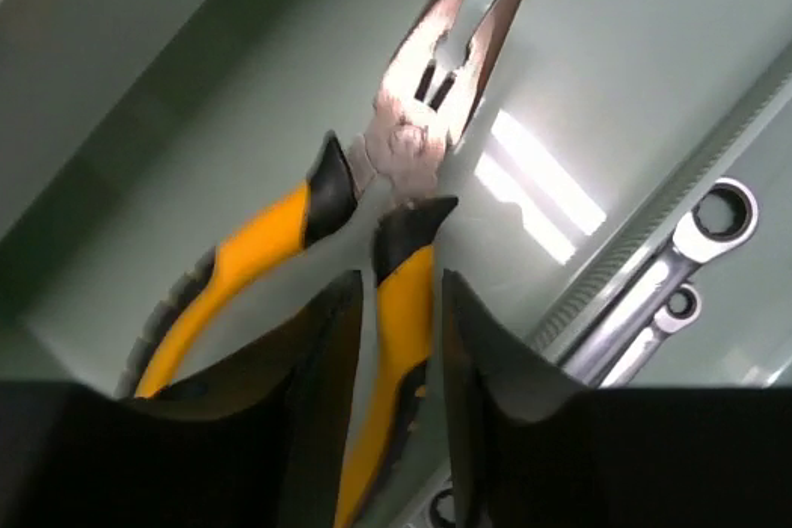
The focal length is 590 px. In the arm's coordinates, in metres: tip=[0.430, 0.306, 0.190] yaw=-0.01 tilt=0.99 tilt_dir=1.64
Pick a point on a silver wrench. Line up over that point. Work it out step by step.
Silver wrench: pixel (694, 243)
Spot straight below the gripper: (400, 284)
Gap right in the picture: about 0.121 m
Gap up in the picture: about 0.019 m
Picture right, in the arm's axes = (cos(yaw), sin(yaw)) = (cos(-0.01), sin(-0.01)) = (1.000, -0.010)
Picture up, in the arm's axes = (-sin(yaw), cos(yaw)) = (0.010, 1.000)
Move = gap right * picture right + gap up * picture up = 0.121 * (1.000, -0.010) + 0.019 * (0.010, 1.000) = (0.121, 0.018) m
New position = tip + move = (0.430, 0.306) + (0.121, 0.018) = (0.551, 0.324) m
Length of the move = sqrt(0.121^2 + 0.018^2) = 0.122 m
Lined up to begin with (within 0.02 m)? 0.122 >= 0.02, so no
